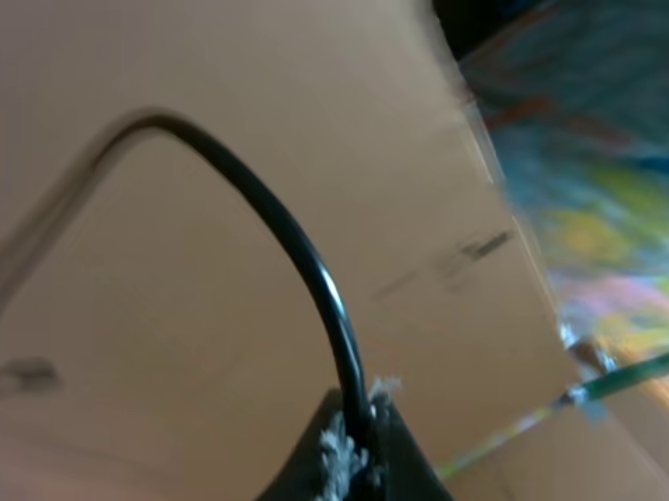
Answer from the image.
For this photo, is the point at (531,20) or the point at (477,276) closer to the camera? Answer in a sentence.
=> The point at (531,20) and the point at (477,276) differ in depth, and the closer of them is the point at (477,276).
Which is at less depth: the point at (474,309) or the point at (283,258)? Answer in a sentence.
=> The point at (474,309) and the point at (283,258) differ in depth, and the closer of them is the point at (283,258).
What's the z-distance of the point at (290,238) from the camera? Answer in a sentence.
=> The point at (290,238) lies at roughly 9.2 cm from the camera.
